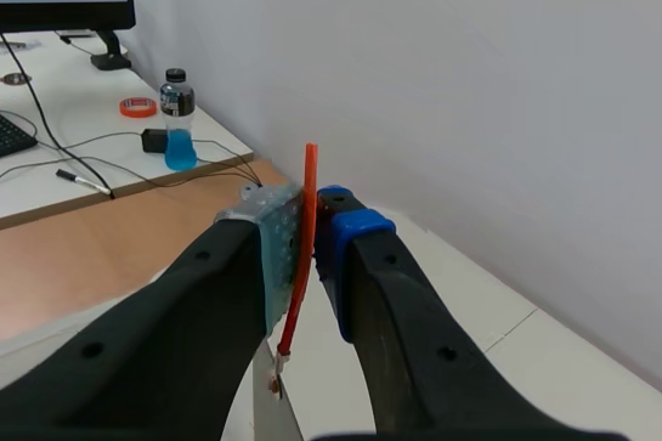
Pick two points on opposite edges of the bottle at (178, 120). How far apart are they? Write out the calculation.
Real span: about 22.8 cm
Edges: (177, 68), (179, 170)
Apparent span = sqrt((179 - 177)^2 + (170 - 68)^2) = 102 px
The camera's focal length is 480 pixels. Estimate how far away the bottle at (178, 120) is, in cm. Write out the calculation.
Distance from the camera = focal length * real span / apparent span = 480 * 22.8 / 102 = 107.3 cm
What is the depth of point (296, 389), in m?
0.440
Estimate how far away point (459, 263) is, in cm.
62.3
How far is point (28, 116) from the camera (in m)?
1.166
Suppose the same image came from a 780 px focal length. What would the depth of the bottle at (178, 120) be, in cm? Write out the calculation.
Distance from the camera = focal length * real span / apparent span = 780 * 22.8 / 102 = 174.4 cm
